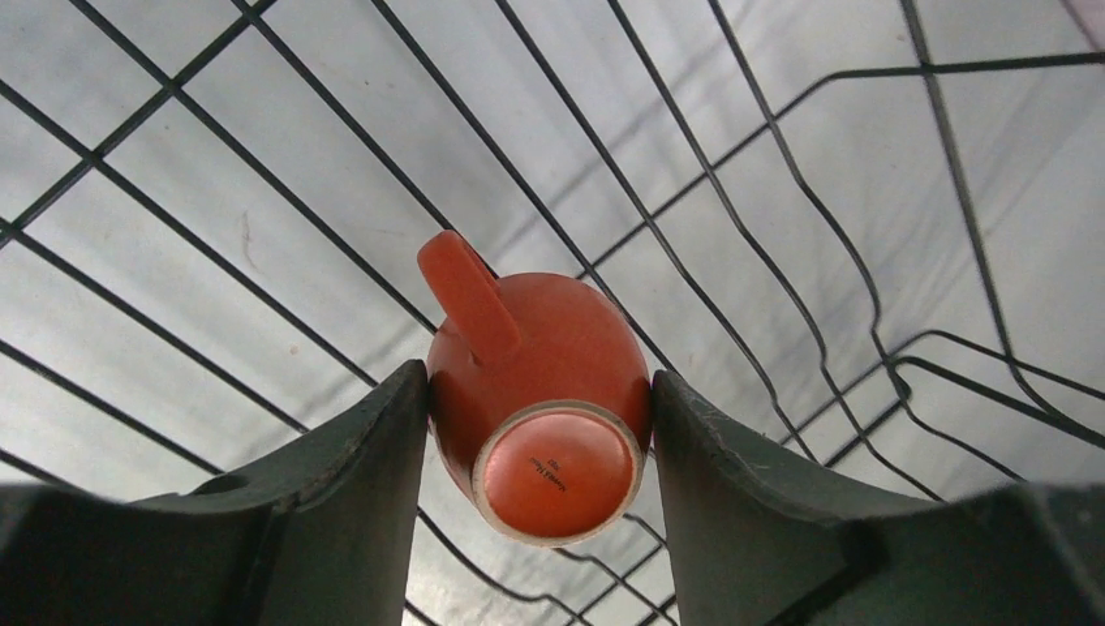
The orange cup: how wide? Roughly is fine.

5 cm

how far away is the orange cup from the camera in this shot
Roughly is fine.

12 cm

